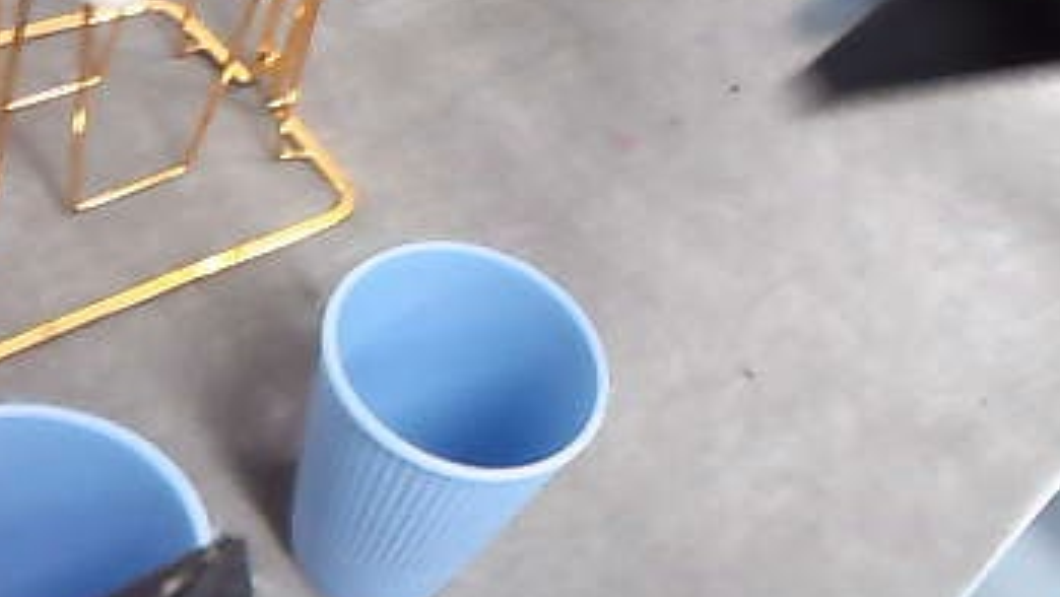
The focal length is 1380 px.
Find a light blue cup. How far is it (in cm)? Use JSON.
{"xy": [461, 370], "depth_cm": 44.3}
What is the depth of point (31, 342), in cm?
46.0
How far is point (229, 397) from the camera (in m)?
0.479
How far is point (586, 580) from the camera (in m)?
0.495
